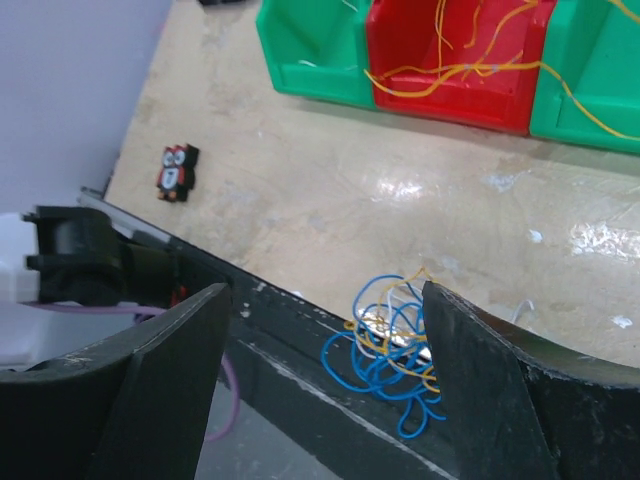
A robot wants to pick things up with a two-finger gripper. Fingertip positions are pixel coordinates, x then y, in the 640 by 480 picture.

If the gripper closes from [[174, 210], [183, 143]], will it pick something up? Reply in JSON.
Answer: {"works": true}

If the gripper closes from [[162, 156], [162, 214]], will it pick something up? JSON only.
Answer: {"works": false, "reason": "slips"}

